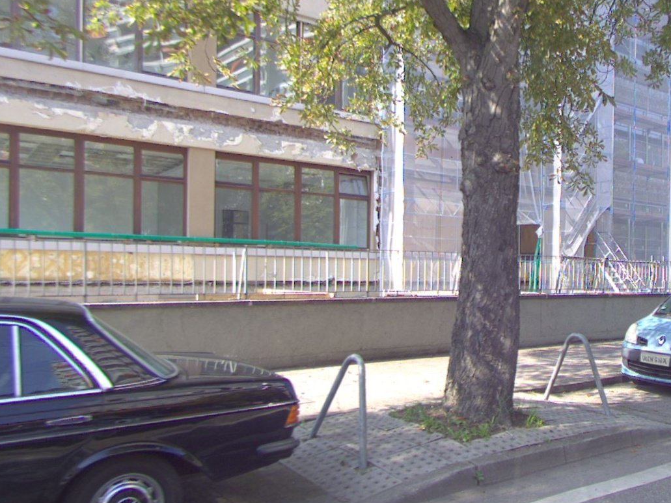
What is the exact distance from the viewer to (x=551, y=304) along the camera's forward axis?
1223 centimetres

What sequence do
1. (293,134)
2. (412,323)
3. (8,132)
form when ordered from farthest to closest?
(293,134)
(8,132)
(412,323)

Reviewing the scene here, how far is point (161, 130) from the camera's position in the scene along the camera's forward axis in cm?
1785

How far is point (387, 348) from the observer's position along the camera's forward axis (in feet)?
33.9

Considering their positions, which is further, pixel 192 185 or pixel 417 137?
pixel 192 185

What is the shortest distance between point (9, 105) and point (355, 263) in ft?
31.9

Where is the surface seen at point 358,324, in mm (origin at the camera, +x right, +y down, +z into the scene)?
(381, 1088, 10082)

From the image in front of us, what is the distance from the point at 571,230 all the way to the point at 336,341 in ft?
61.7

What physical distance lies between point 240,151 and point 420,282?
9588 millimetres

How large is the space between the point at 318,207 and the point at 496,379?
17206mm

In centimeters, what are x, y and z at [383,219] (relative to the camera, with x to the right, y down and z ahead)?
(154, -96, 2053)

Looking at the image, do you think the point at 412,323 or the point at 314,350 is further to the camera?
the point at 412,323

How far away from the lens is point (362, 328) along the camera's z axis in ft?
33.1

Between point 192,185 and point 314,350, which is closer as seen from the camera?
point 314,350

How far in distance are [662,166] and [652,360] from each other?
21.6 m

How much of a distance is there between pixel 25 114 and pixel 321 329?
1042cm

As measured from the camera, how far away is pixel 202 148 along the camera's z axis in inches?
725

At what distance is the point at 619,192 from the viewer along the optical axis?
1073 inches

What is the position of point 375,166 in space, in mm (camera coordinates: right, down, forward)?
(1332, -2626, 21077)

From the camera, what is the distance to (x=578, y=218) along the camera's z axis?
877 inches

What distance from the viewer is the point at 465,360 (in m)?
5.94

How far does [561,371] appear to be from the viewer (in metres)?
9.00

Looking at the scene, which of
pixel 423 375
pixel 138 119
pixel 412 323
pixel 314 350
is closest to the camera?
pixel 423 375
